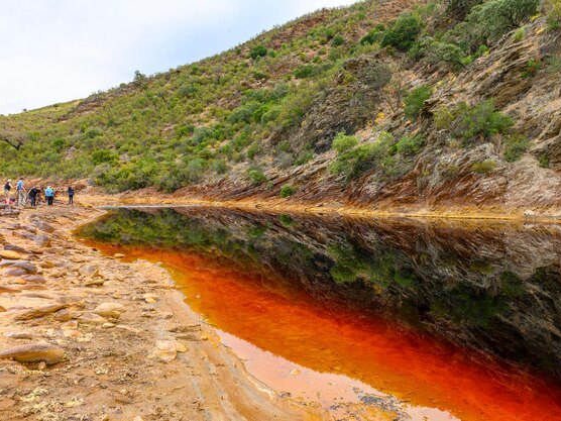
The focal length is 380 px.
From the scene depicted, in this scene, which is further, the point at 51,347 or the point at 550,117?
the point at 550,117

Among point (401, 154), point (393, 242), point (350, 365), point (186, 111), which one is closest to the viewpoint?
point (350, 365)

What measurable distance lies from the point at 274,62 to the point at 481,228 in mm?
67012

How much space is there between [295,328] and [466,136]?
2630 cm

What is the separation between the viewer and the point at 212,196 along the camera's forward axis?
5002 centimetres

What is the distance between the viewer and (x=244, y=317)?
850 cm

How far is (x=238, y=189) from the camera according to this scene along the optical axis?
47778mm

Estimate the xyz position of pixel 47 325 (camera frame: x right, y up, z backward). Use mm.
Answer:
(-3617, -1789, -5937)

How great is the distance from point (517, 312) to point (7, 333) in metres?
9.29

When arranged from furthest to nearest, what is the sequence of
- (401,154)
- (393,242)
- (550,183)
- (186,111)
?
(186,111)
(401,154)
(550,183)
(393,242)

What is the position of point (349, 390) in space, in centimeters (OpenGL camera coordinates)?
(100, -259, -548)

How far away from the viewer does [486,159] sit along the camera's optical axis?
87.2ft

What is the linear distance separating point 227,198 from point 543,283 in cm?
4058

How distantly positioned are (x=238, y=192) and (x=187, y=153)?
705 inches

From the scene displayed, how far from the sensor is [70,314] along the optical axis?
6.51 m

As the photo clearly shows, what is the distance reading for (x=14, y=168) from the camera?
2509 inches

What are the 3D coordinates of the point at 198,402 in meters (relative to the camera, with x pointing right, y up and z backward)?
(-1.00, -2.34, -4.65)

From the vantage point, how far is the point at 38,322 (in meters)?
5.97

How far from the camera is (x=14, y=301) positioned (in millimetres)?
6763

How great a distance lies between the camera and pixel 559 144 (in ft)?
77.6

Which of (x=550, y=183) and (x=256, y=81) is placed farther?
(x=256, y=81)

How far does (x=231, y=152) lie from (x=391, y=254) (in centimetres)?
4288

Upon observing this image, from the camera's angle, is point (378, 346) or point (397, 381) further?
point (378, 346)
